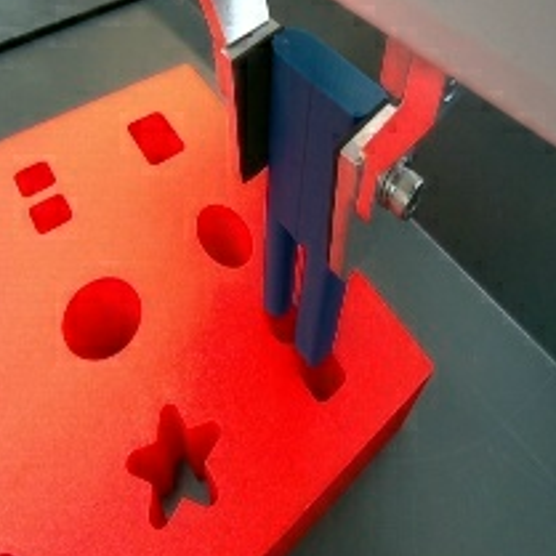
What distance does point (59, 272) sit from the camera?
0.671 ft

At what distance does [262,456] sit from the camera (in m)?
0.17

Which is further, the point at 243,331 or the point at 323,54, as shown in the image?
the point at 243,331

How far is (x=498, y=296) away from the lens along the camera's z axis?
27.9cm

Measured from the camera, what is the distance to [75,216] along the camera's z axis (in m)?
0.22

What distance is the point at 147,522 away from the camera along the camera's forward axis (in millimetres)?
155

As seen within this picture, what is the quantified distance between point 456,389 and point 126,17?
393 mm

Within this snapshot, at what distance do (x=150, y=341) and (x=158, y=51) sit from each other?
27.3cm

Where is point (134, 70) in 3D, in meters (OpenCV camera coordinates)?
(-0.128, -0.140, 0.372)

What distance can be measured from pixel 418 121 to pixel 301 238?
0.209ft

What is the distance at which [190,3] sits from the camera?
43.4 centimetres

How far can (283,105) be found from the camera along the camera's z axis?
0.13 metres

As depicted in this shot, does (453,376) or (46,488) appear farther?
(453,376)

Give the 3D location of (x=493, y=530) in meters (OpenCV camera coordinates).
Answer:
(0.112, 0.098, 0.211)

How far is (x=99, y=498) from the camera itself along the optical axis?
0.16 metres

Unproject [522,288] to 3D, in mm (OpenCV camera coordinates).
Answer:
(159, 5, 267)

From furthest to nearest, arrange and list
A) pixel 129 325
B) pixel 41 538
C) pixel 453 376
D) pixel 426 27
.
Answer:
1. pixel 453 376
2. pixel 129 325
3. pixel 41 538
4. pixel 426 27

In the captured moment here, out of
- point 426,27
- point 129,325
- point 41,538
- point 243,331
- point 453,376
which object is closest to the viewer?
point 426,27

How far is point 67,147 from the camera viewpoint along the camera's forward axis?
247mm

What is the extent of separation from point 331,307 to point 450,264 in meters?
0.17

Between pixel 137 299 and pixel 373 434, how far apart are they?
12.2 centimetres

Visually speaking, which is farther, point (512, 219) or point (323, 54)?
point (512, 219)

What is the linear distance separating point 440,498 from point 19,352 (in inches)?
8.36
